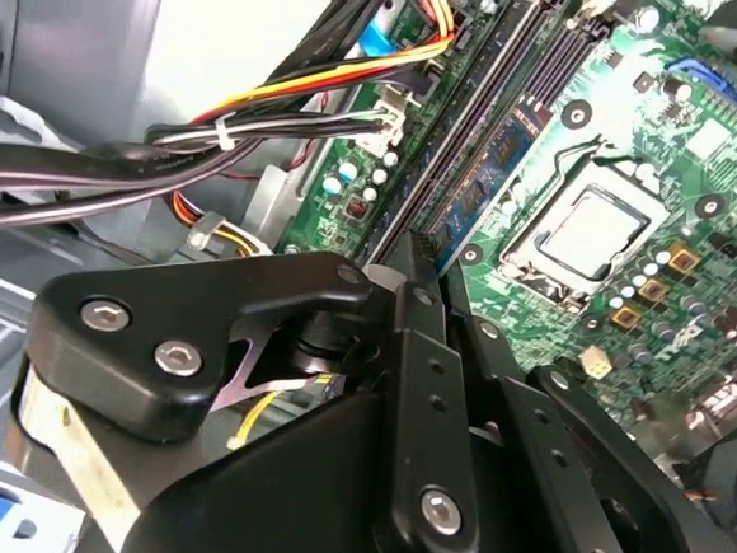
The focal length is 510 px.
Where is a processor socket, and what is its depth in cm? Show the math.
Location: (606, 210)
Edges: (529, 288), (647, 165)
Span in pixels = √((647 - 529)² + (288 - 165)²) = 170 px
True span ≈ 7.4 cm
Distance from the camera = focal length × true span / span in pixels = 510 × 7.4 / 170 = 22.2 cm
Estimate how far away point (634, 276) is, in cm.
23.8
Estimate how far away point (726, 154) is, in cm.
20.6
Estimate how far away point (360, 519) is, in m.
0.067
